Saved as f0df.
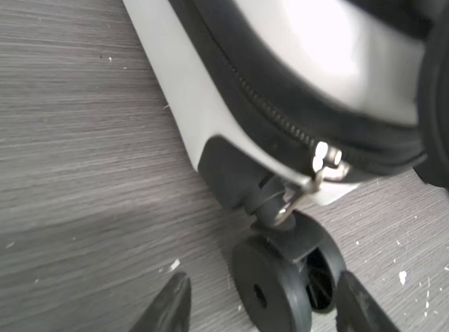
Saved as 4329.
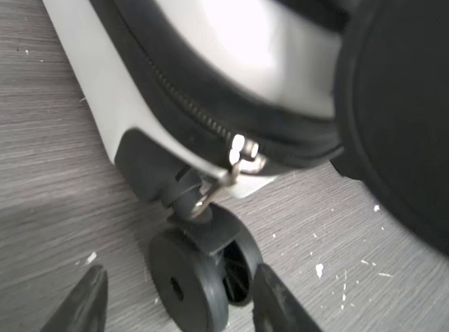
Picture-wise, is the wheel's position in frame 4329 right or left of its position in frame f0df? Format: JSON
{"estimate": "left"}
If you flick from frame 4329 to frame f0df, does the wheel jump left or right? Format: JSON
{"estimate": "right"}
